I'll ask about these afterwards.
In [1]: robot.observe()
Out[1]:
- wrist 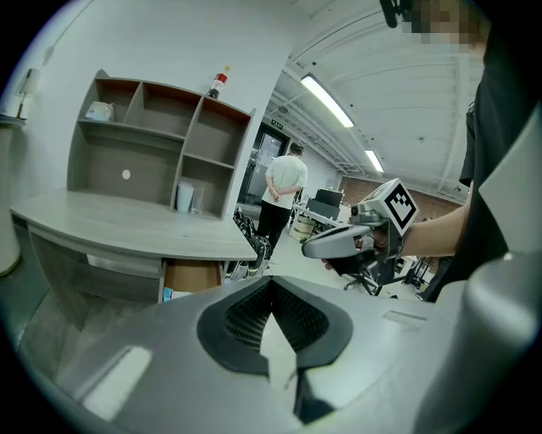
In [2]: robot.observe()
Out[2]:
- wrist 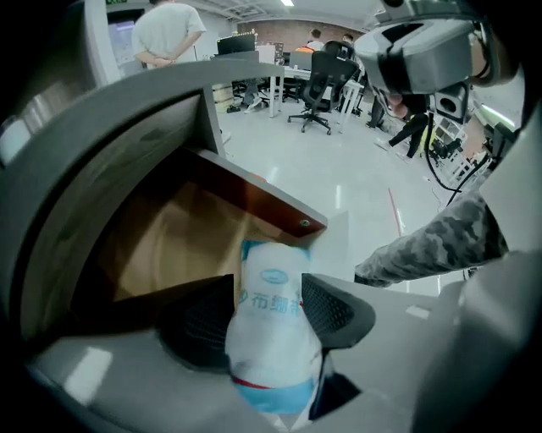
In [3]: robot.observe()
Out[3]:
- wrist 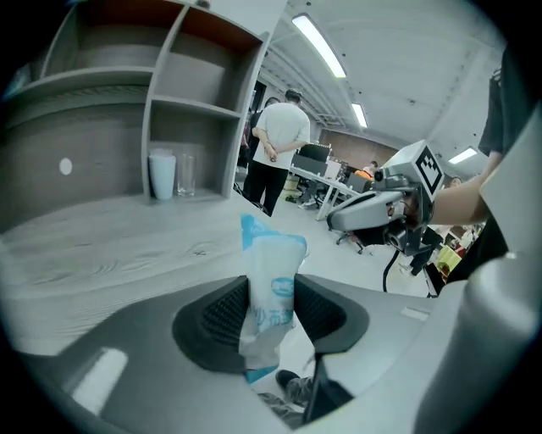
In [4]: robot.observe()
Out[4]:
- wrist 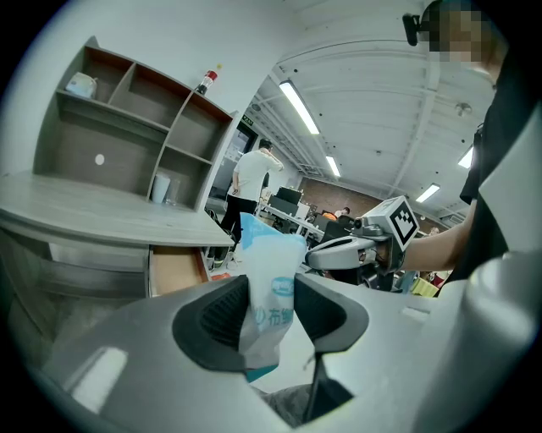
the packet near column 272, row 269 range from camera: 10cm
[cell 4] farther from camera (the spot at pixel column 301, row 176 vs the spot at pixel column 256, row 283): the spot at pixel column 301, row 176
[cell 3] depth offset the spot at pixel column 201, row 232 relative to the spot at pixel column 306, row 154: -216cm
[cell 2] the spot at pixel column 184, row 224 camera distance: 12cm
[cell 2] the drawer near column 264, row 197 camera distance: 14cm
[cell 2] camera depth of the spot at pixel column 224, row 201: 15cm
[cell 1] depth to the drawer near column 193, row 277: 38cm
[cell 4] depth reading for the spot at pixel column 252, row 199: 160cm
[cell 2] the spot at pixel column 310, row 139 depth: 145cm
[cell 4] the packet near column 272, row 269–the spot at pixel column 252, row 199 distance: 153cm
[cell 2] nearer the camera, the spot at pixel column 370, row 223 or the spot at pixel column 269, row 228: the spot at pixel column 269, row 228
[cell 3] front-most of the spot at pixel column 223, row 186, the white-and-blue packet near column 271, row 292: the white-and-blue packet near column 271, row 292
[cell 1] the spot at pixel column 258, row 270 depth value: 132cm
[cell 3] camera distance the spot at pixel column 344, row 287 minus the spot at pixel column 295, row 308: -3cm
